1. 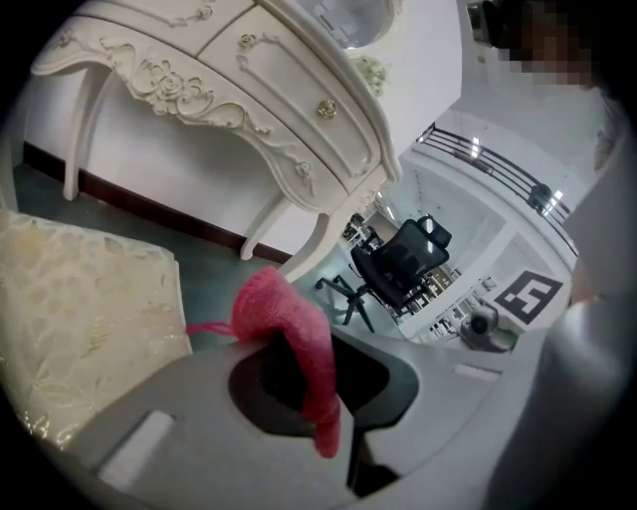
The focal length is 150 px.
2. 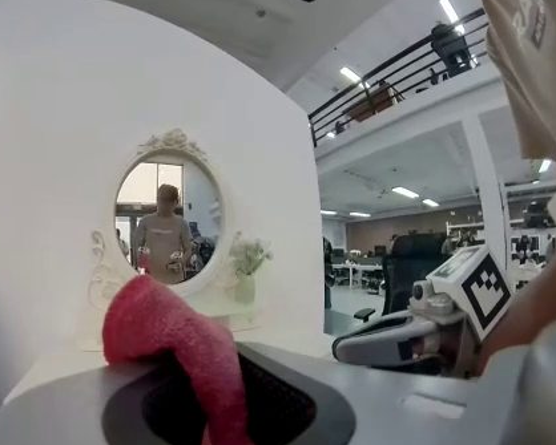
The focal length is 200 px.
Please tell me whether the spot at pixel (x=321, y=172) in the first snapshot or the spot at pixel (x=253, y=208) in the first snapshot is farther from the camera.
spot at pixel (x=253, y=208) in the first snapshot

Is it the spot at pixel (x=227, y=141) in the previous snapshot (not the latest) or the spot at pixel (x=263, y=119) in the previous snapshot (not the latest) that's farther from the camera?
spot at pixel (x=227, y=141) in the previous snapshot (not the latest)

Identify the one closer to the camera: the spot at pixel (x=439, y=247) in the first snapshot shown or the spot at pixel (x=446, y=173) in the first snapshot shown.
spot at pixel (x=439, y=247) in the first snapshot shown

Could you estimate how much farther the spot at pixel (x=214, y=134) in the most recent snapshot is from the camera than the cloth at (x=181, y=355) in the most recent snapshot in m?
0.902

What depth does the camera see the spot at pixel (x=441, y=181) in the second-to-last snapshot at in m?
2.406

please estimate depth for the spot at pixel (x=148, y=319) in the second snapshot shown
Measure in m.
0.059

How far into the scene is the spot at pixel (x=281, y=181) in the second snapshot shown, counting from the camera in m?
1.199

